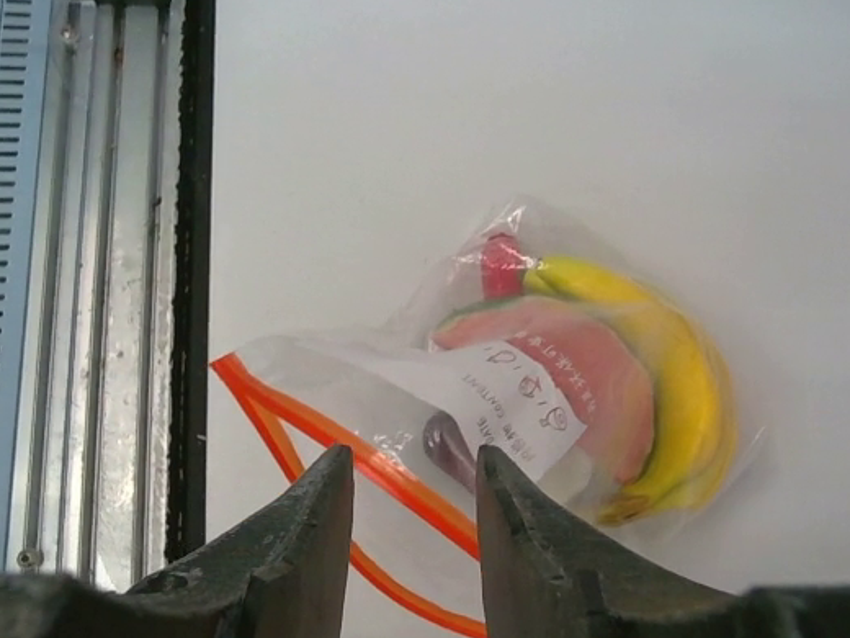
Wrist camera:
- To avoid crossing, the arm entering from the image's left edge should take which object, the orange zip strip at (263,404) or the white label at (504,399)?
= the orange zip strip
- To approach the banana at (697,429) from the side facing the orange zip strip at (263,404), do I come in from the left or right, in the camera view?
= left
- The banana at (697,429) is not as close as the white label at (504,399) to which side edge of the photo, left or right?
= left
